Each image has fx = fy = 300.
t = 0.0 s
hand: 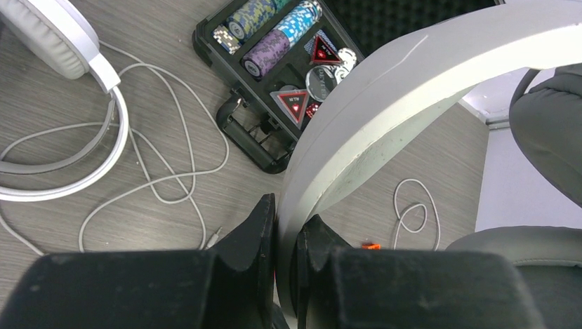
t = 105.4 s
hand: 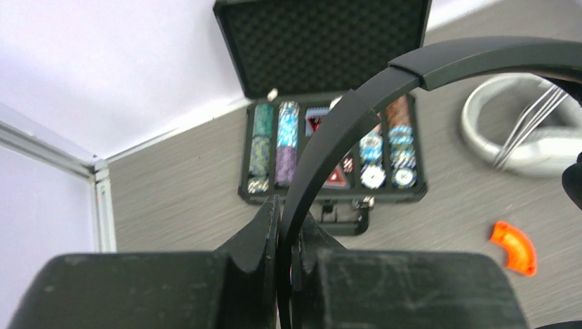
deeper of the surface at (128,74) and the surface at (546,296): surface at (128,74)
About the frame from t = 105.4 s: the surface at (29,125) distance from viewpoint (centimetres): 58
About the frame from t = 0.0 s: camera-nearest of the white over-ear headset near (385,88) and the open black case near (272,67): white over-ear headset
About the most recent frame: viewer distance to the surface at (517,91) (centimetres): 59
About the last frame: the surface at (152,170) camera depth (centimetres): 68
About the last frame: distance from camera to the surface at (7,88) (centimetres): 50
